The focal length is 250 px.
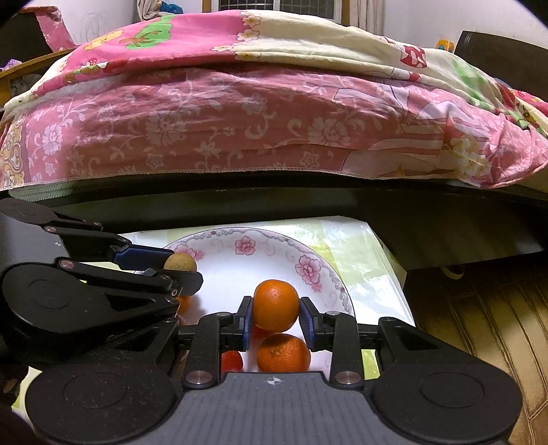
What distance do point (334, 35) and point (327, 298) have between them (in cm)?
30.0

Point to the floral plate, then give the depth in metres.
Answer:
(318,260), 0.202 metres

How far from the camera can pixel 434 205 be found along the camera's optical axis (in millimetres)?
289

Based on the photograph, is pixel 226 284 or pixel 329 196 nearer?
pixel 226 284

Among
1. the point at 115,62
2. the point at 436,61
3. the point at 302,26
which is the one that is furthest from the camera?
the point at 436,61

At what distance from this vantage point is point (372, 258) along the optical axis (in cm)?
23.9

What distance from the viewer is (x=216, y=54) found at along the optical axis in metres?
0.20

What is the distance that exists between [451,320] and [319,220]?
490 millimetres

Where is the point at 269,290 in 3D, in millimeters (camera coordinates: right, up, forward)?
(-4, -26, 136)

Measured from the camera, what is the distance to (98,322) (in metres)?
0.07

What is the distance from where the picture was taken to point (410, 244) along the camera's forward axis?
330mm

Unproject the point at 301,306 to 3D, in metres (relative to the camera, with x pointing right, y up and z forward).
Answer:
(0.013, -0.034, 0.129)

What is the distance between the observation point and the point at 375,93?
220mm

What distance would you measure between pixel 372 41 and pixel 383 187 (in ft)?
0.63

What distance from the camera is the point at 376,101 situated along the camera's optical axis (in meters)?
0.22

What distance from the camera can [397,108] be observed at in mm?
220

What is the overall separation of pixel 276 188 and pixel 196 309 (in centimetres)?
14.3

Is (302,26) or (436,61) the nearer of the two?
(302,26)
